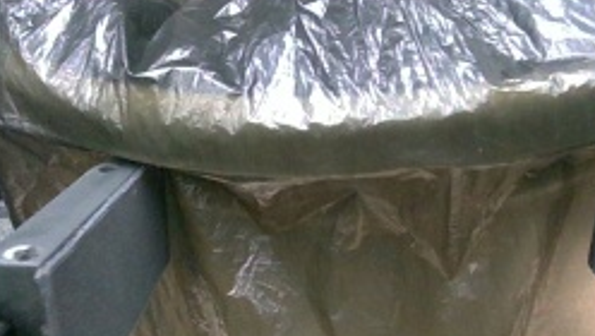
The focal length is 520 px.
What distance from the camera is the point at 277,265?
0.11 m

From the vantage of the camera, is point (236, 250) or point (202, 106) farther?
point (236, 250)

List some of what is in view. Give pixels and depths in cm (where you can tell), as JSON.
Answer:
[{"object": "box", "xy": [349, 330], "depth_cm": 11.4}, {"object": "bag", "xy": [385, 6]}]

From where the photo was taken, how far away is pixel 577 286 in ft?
0.37

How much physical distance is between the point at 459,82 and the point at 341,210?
0.03 meters

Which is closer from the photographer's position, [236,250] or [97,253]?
[97,253]

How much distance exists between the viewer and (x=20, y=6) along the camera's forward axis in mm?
107

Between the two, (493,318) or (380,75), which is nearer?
(380,75)

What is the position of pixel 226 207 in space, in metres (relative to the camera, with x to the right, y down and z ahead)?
(-0.014, 0.008, 0.105)

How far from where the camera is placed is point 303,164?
85mm

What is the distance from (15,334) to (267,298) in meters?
0.05

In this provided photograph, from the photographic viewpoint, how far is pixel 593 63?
81mm

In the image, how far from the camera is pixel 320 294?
110mm

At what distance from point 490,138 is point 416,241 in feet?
0.09

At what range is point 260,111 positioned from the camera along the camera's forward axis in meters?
0.08

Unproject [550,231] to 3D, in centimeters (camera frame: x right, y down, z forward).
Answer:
(5.1, 1.3, 10.4)

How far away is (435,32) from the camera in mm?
87
